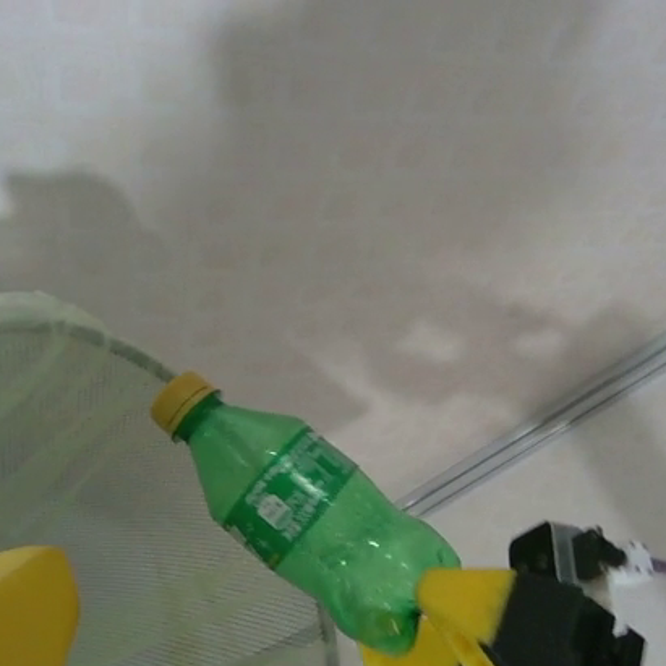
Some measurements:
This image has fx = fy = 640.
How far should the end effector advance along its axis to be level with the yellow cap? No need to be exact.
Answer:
7 in
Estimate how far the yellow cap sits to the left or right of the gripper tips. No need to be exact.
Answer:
left by 4 in
